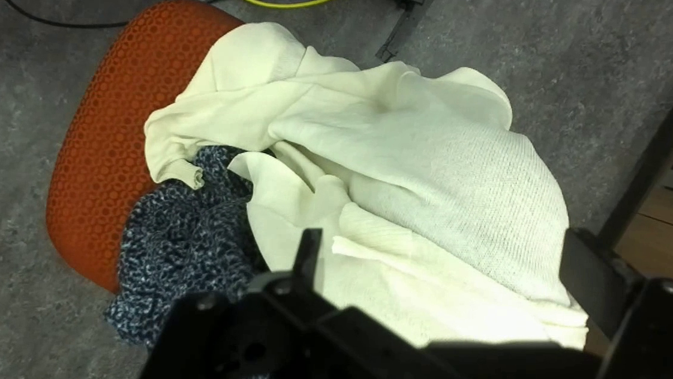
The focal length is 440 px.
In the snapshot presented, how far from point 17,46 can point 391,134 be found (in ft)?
3.93

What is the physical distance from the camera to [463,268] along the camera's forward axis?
0.975ft

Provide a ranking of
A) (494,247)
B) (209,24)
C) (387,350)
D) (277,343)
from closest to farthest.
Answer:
(387,350), (277,343), (494,247), (209,24)

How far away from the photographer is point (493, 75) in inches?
48.20

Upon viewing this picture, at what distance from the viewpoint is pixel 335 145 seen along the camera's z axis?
466 millimetres

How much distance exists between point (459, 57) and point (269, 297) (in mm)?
1222

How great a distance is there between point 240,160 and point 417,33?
0.79m

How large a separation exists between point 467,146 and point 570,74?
1.09 metres

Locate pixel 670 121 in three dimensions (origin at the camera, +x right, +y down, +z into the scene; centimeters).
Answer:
(98.2, -19.9, 125.1)

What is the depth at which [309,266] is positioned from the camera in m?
0.13

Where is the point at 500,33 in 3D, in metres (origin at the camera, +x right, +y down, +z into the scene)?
(0.457, -0.433, 1.204)

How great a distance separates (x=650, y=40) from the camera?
3.993 feet

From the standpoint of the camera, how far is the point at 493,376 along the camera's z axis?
0.282 ft

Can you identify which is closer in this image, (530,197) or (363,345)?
(363,345)

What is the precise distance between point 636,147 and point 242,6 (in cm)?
120.6

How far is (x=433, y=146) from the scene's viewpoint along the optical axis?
0.37 m

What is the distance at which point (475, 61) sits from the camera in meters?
1.22

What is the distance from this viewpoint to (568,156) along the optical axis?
128.1 centimetres

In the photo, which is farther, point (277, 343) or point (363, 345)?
point (277, 343)

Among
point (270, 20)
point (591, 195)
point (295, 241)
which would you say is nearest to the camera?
point (295, 241)

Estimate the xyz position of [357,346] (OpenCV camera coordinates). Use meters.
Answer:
(0.004, 0.031, 0.087)

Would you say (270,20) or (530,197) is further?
(270,20)

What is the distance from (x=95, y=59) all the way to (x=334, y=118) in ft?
3.02
